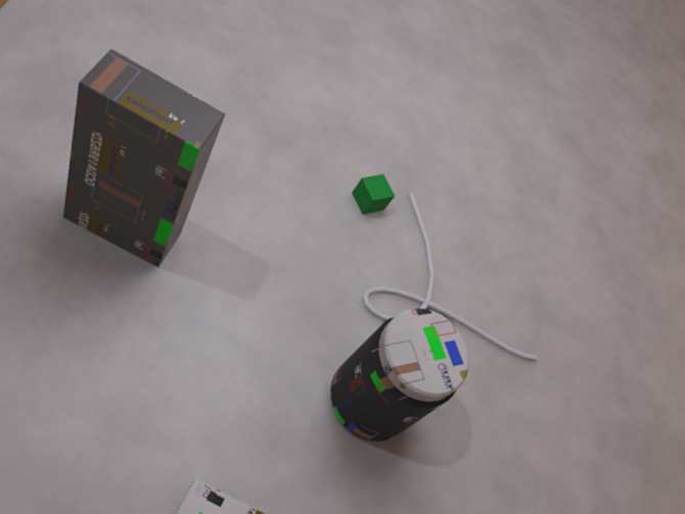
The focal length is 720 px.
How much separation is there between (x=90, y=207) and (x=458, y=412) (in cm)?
38.0

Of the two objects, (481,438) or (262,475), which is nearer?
(262,475)

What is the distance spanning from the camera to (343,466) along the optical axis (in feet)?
2.02

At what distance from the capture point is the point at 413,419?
0.58 m

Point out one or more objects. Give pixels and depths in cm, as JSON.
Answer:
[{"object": "box", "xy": [137, 156], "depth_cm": 53.4}, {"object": "block", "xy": [373, 194], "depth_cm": 74.1}, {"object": "jar", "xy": [400, 374], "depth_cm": 54.2}]

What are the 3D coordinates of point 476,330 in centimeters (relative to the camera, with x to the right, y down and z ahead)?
(13.8, 7.6, 73.4)

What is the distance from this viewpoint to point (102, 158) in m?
0.55

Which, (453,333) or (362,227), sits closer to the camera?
(453,333)

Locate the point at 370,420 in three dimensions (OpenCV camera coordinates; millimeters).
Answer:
(23, 136, 597)

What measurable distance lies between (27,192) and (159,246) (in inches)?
4.99

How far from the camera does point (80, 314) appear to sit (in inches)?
23.57

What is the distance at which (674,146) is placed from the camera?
1047 millimetres

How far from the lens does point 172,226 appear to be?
0.59m

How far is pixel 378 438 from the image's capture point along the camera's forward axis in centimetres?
62.3

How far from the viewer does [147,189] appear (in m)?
0.56

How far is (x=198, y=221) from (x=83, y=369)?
0.17m

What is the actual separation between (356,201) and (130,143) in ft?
0.96

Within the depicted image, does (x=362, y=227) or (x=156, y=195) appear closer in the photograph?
(x=156, y=195)
